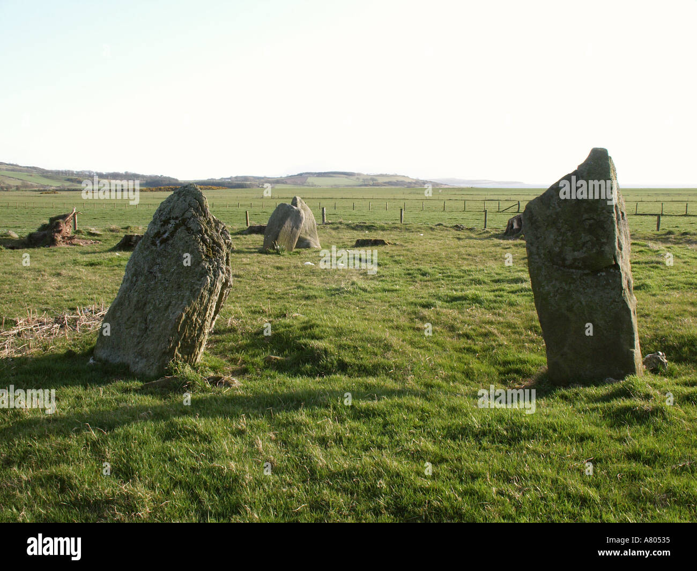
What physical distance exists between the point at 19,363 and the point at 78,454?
4.12 m

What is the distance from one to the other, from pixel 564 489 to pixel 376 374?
3.88m

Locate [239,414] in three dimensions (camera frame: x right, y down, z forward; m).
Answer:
(-1.43, 1.69, 5.93)

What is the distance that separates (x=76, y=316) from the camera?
10180 millimetres

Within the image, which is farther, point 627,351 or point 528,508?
point 627,351

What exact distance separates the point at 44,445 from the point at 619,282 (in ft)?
26.0

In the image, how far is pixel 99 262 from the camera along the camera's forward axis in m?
18.2

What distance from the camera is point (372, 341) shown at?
9.00 m

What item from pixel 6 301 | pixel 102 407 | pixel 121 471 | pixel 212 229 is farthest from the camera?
pixel 6 301

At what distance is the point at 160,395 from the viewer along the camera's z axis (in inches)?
263

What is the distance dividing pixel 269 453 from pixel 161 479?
1.11 meters

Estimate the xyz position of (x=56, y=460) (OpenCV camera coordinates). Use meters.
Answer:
(-3.12, 1.86, 4.80)

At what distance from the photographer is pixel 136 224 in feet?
136

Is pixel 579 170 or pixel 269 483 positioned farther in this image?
pixel 579 170

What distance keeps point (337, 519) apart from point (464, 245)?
2162 centimetres

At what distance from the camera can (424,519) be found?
388 centimetres

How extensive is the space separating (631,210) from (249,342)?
200 ft

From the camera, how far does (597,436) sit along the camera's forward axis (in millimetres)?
5137

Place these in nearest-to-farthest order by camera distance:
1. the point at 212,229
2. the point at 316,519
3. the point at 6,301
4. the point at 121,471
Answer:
the point at 316,519
the point at 121,471
the point at 212,229
the point at 6,301

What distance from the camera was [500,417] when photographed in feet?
18.8

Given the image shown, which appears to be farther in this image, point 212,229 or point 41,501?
point 212,229

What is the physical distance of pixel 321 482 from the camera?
174 inches

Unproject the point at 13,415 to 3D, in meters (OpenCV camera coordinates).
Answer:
(-4.41, 1.71, 5.93)
